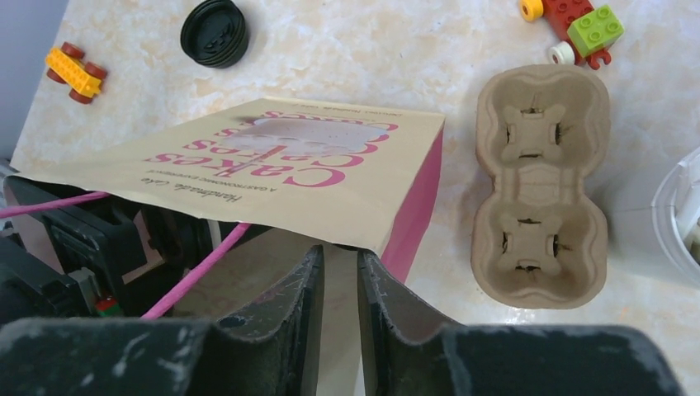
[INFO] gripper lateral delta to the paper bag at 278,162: left 38 millimetres
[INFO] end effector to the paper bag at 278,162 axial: 73 millimetres
